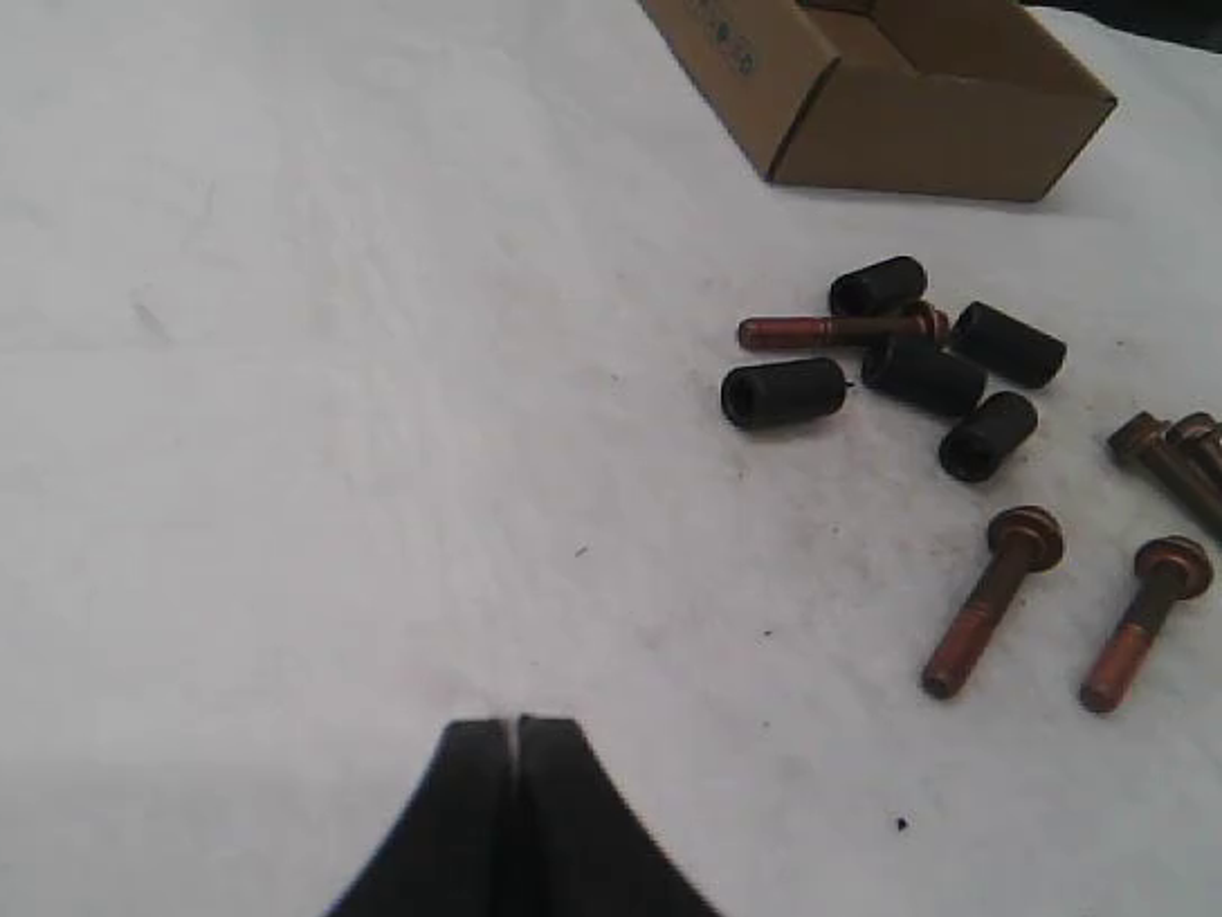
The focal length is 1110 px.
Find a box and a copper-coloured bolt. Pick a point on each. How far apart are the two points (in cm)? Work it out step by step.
Box: at (886, 95), depth ≈ 39.5 cm
Copper-coloured bolt: at (760, 336), depth ≈ 33.6 cm
Difference in the image plane ≈ 10.9 cm
Depth difference = 39.5 - 33.6 = 5.9 cm
Distance = √(difference in the image plane² + depth difference²) = √(10.9² + 5.9²) = 12.4 cm
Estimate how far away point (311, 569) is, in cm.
23.8
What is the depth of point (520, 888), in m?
0.11
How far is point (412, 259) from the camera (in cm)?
32.0
